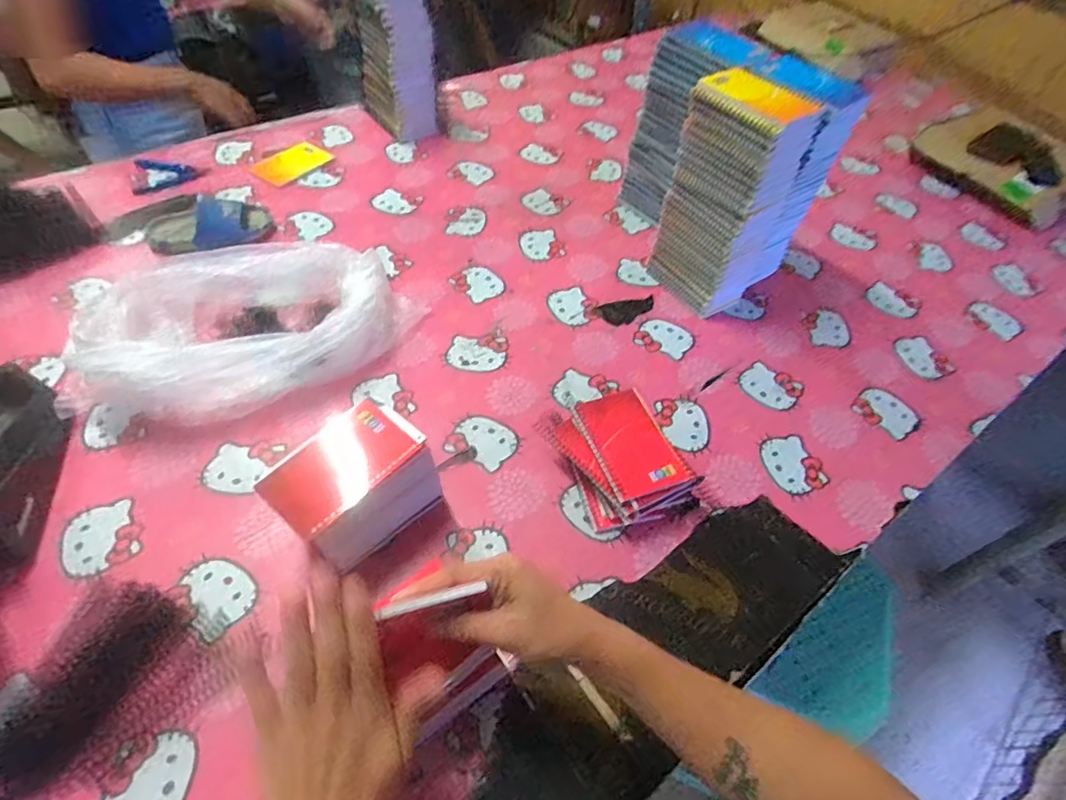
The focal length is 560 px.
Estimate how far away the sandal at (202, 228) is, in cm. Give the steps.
Endpoints: (144, 233), (272, 215)
True size ≈ 19.6 cm
Size in pixels = √((272 - 144)² + (233 - 215)²) = 129 px
Depth = focal length × true size / size in pixels = 560 × 19.6 / 129 = 85.1 cm
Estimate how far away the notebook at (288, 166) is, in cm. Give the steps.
Endpoints: (260, 179), (322, 148)
True size ≈ 12.6 cm
Size in pixels = √((322 - 260)² + (179 - 148)²) = 69 px
Depth = focal length × true size / size in pixels = 560 × 12.6 / 69 = 102.3 cm
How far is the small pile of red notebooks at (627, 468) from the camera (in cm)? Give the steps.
Endpoints: (596, 398), (657, 520)
True size ≈ 15.5 cm
Size in pixels = √((657 - 596)² + (520 - 398)²) = 136 px
Depth = focal length × true size / size in pixels = 560 × 15.5 / 136 = 63.8 cm
